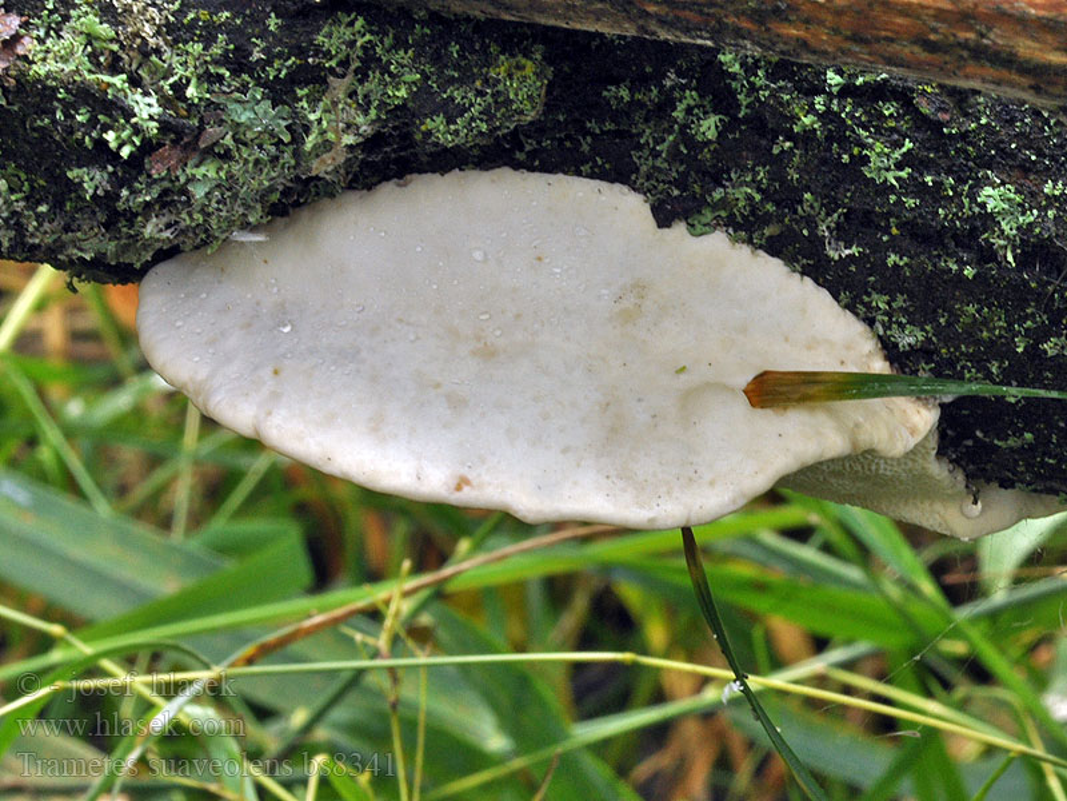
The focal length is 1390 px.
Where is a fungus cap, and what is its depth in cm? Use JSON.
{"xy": [518, 351], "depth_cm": 17.2}
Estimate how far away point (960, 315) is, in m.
0.175
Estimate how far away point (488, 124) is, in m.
0.174
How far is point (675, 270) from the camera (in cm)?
17.9
